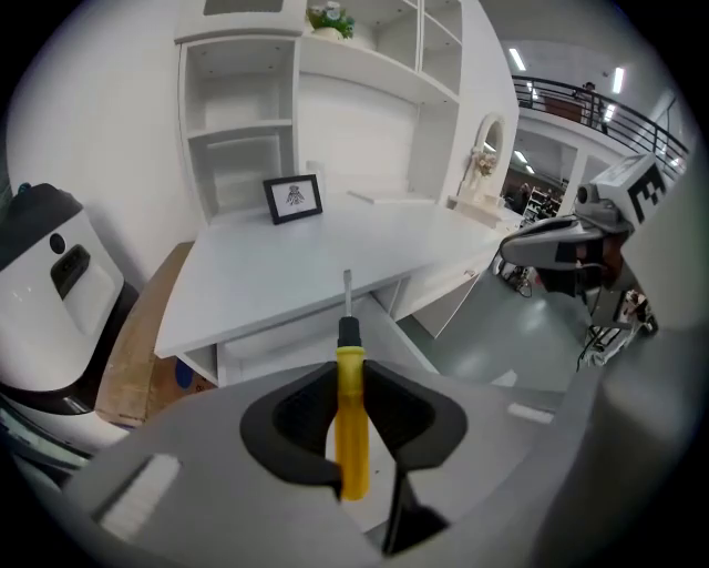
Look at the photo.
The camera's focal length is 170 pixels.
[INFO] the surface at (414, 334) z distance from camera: 109.7 cm.
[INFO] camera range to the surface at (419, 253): 31.9 cm.
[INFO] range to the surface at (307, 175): 40.5 cm.
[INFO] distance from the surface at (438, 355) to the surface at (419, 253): 96.6 cm.
